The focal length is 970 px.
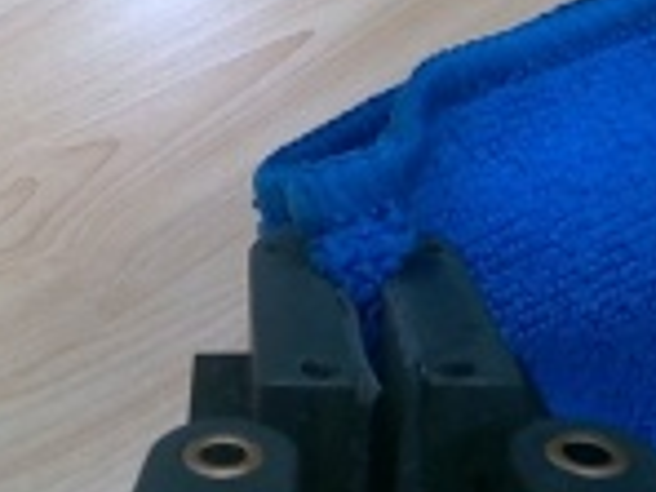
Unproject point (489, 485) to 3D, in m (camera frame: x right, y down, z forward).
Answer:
(0.012, 0.019, 0.076)

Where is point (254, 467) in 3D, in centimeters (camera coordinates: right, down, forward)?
(-0.5, 1.6, 6.9)

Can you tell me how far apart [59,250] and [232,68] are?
0.263 ft

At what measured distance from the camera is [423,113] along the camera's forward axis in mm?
97

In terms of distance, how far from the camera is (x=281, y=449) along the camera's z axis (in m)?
0.070

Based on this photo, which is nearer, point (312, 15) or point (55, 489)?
point (55, 489)

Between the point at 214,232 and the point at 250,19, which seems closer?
the point at 214,232

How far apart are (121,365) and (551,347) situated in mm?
143

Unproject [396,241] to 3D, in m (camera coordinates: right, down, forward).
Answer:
(0.006, 0.000, 0.092)

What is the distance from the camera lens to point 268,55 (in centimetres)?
29.1

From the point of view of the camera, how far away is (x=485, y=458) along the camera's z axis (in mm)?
76

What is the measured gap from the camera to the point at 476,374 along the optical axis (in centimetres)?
7.6

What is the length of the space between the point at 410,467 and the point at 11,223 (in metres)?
0.193

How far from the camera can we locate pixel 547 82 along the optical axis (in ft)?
0.341

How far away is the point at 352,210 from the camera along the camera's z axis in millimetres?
92

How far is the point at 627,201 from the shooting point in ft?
0.338

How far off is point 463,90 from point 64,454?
0.146 m

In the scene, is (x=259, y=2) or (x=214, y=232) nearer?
(x=214, y=232)

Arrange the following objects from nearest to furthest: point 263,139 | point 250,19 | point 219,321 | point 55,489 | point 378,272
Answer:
point 378,272 < point 55,489 < point 219,321 < point 263,139 < point 250,19

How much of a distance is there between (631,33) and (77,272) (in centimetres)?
16.5

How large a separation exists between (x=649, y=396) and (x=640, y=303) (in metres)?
0.016

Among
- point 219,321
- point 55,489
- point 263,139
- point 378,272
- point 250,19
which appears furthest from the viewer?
point 250,19

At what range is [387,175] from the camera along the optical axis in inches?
3.65
